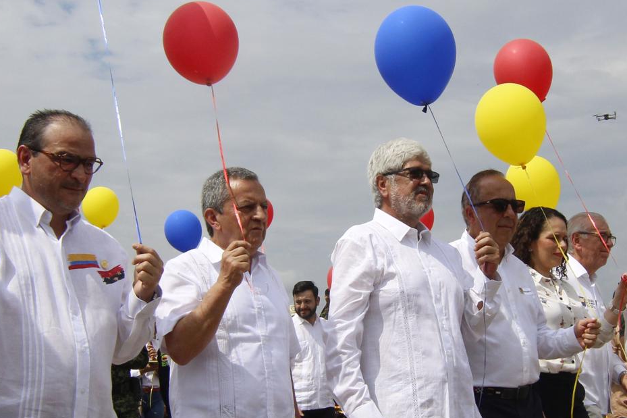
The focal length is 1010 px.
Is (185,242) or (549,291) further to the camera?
(185,242)

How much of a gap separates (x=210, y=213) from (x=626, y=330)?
11.5 feet

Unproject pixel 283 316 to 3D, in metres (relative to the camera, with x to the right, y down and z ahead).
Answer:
(-0.13, 0.46, 4.26)

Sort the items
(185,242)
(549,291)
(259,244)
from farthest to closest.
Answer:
(185,242)
(549,291)
(259,244)

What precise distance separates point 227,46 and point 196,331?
1.60m

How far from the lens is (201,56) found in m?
4.77

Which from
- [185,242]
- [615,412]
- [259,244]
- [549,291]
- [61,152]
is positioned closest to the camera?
[61,152]

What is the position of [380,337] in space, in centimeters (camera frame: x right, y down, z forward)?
(29, 56, 436)

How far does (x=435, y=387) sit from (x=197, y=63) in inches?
73.6

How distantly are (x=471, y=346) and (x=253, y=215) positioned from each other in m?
1.23

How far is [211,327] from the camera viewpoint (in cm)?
383

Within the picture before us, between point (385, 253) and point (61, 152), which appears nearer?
point (61, 152)

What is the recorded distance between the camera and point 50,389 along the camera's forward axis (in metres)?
3.23

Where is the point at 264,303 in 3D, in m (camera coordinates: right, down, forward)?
(-0.20, 0.39, 4.19)

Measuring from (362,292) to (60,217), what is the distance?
4.62 feet

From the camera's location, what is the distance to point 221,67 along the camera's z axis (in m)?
4.88

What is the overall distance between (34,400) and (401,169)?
2076mm

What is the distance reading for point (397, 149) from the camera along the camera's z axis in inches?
185

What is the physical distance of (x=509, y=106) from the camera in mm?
5551

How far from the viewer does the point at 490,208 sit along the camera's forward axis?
193 inches

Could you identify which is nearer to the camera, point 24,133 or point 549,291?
point 24,133

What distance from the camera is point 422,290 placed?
4375mm

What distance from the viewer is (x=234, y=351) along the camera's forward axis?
4.03 metres
